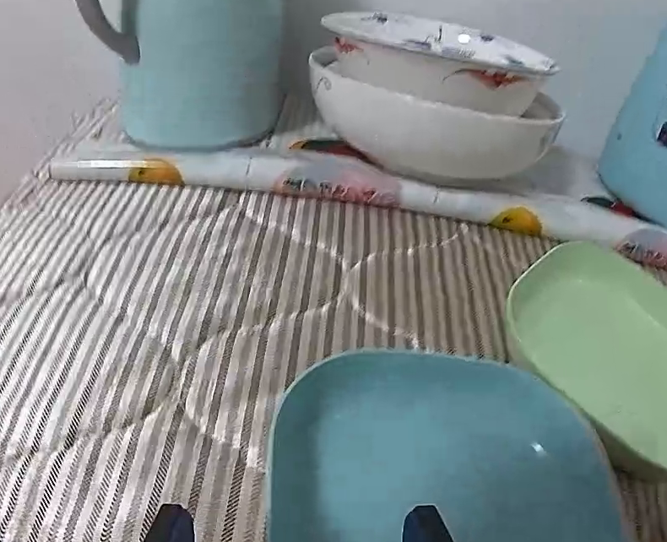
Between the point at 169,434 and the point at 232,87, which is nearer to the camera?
the point at 169,434

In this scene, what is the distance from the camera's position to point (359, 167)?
0.351 m

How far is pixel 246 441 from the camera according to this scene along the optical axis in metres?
0.209

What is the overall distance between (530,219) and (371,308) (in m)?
0.143

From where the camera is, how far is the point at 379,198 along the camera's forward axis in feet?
1.120

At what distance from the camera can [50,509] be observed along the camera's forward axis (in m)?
0.170

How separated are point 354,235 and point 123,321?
0.148 m

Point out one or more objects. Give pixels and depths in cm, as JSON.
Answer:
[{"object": "green square plate", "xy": [618, 347], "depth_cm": 28.5}, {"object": "rolled floral cloth", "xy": [330, 181], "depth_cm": 33.8}, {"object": "teal thermos jug", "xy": [204, 27], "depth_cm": 32.7}, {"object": "blue square plate", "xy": [391, 440], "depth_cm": 19.7}]

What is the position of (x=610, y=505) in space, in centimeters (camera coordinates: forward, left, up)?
(17.1, -11.4, -8.6)

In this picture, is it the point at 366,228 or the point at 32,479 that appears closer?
the point at 32,479

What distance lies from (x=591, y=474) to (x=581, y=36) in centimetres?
43.0

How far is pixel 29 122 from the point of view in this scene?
49.5 cm

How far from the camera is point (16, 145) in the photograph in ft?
1.674

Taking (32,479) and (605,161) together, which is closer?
(32,479)

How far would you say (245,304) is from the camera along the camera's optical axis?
271 mm

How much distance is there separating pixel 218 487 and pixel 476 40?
42.0 centimetres

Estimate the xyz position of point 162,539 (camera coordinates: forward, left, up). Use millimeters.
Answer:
(89, 34, -53)

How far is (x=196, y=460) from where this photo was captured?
199 millimetres
